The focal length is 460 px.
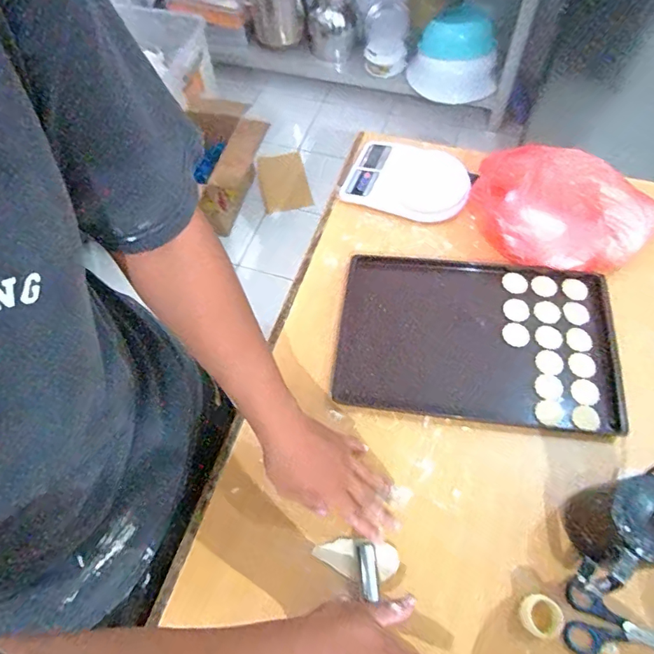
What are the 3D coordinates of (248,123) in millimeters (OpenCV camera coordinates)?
(-266, -687, 1568)

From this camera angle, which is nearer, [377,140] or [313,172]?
[377,140]

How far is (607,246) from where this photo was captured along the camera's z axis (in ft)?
2.158

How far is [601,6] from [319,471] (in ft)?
5.646

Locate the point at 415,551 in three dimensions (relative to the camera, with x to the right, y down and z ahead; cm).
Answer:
(10.2, 26.0, 53.8)

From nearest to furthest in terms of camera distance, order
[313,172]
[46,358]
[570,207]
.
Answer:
[46,358], [570,207], [313,172]

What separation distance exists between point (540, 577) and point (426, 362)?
285 mm

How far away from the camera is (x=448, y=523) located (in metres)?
0.551

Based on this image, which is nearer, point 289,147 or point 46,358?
point 46,358

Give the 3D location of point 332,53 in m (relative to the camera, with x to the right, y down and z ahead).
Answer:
(0.022, -1.125, 1.906)

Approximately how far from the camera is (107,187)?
33.4cm

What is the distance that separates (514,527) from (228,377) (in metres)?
0.378

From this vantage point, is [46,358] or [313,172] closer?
[46,358]

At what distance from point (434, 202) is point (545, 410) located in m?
0.360

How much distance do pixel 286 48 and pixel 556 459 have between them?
6.496ft

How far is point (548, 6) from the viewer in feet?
4.891

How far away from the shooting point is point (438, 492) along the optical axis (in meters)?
0.569

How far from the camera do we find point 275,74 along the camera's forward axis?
6.466 feet

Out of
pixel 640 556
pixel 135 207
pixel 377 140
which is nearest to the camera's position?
pixel 135 207

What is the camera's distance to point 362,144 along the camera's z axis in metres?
0.817

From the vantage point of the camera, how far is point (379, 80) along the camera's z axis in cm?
188.2

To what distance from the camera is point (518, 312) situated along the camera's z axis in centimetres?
66.7

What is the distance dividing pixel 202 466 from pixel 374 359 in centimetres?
27.2
